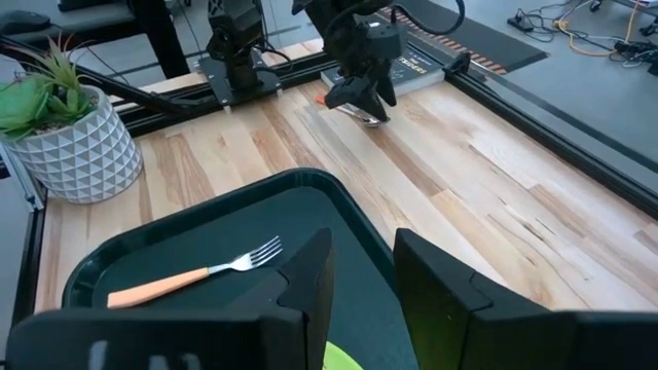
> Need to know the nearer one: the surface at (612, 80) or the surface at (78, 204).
The surface at (78, 204).
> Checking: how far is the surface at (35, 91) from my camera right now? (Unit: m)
0.431 m.
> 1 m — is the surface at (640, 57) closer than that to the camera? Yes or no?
No.
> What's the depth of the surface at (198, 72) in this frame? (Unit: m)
0.756 m.
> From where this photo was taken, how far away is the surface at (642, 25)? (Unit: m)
2.879 m.
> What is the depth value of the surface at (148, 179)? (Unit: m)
0.534 m.
